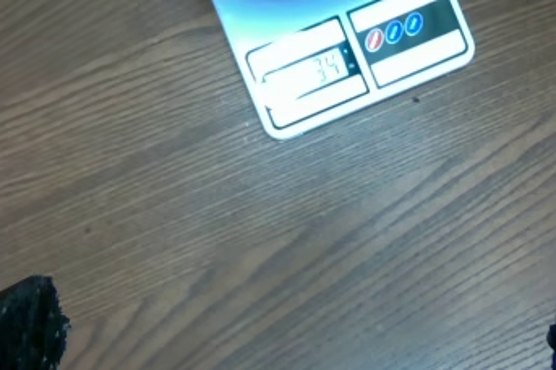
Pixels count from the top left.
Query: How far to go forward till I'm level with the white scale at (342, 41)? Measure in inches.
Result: 10.6 inches more.
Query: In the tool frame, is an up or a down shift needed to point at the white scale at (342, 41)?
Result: Move down.
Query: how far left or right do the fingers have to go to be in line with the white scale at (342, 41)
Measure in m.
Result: About 0.015 metres to the right.
